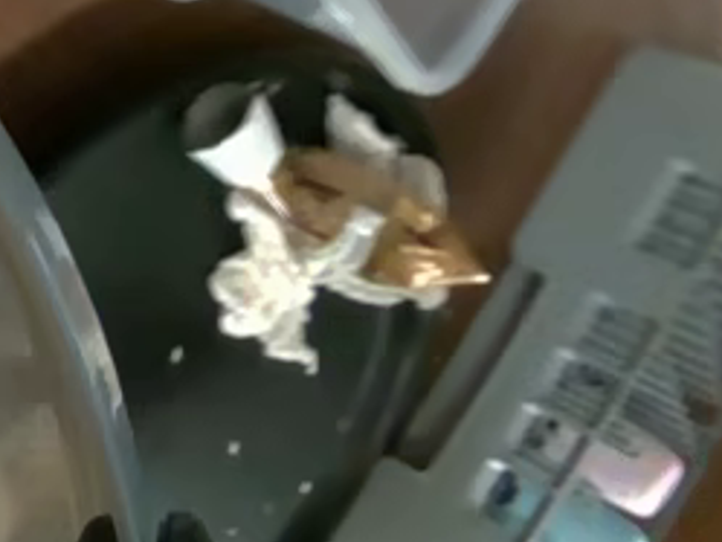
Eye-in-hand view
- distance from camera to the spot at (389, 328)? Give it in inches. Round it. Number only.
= 21
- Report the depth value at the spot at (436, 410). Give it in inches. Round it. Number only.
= 24
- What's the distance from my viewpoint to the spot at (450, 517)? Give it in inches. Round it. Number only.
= 23
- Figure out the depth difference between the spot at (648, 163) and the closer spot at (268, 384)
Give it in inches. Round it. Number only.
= 7
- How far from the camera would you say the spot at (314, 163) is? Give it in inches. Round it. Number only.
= 14
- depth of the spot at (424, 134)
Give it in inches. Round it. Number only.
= 17
